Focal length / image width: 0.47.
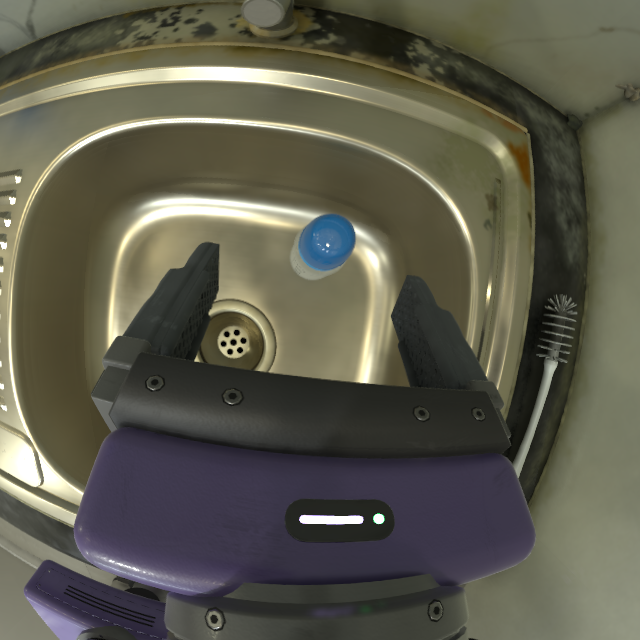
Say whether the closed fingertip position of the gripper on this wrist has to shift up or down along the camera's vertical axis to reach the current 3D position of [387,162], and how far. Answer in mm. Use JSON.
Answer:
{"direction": "up", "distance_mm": 114}

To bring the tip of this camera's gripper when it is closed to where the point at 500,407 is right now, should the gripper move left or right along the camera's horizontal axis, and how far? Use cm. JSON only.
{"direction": "right", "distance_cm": 6.5}

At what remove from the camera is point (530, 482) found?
0.874 feet

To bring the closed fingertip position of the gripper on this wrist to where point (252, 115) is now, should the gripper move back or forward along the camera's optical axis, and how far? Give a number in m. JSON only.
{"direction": "forward", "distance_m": 0.049}

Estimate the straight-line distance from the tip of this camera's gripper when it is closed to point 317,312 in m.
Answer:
0.22

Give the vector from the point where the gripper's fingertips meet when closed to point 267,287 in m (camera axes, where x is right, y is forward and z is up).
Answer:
(-0.060, 0.211, 0.020)

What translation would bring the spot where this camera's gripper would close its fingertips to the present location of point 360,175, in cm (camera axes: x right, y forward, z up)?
(4.3, 10.9, 11.7)

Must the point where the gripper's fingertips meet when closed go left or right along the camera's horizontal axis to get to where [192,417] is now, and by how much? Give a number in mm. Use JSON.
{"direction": "left", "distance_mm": 21}

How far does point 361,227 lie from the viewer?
0.36 metres

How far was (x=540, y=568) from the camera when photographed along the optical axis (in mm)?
207

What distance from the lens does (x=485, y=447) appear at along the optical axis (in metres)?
0.06

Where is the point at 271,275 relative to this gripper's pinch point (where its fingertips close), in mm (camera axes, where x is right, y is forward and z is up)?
(-55, 211, 35)

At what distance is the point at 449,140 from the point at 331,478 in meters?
0.29

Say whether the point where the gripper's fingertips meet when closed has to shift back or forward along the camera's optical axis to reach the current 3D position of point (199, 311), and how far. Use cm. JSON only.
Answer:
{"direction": "back", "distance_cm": 3.3}

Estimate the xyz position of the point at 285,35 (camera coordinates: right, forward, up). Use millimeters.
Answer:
(-31, 185, 259)

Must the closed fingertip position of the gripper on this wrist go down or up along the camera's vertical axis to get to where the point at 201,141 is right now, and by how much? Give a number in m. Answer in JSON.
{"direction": "up", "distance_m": 0.142}

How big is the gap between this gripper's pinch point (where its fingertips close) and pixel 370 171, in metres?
0.16

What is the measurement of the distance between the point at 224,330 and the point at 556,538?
0.51m

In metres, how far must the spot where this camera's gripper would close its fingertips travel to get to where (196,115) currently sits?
0.18

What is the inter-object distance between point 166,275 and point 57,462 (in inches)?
11.51
